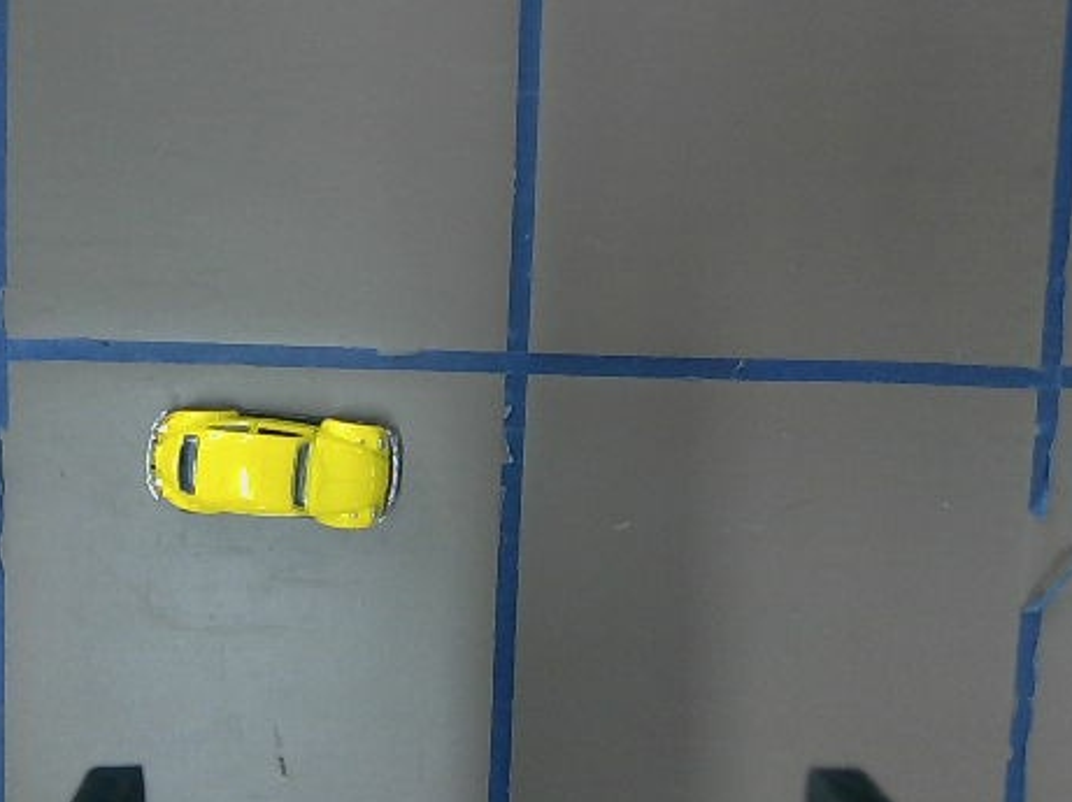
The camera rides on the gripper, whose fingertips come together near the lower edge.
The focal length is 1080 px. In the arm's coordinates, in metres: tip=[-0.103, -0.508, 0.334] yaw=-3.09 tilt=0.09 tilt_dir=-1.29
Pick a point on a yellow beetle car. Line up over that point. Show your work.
Yellow beetle car: pixel (215, 461)
Where the gripper would land: (431, 510)
Offset right in the image ~ -0.094 m
Offset up in the image ~ 0.028 m
Image right, in the arm's axes = (cos(yaw), sin(yaw)) = (cos(-3.09), sin(-3.09)) = (-0.999, -0.052)
Image up, in the arm's axes = (-sin(yaw), cos(yaw)) = (0.052, -0.999)
Move = offset right * image right + offset up * image up = -0.094 * (-0.999, -0.052) + 0.028 * (0.052, -0.999) = (0.095, -0.023) m
New position = tip + move = (-0.103, -0.508) + (0.095, -0.023) = (-0.008, -0.531) m
Length of the move = sqrt(0.095**2 + (-0.023)**2) = 0.098 m
Lined up to begin with (within 0.02 m)? 0.098 >= 0.02, so no
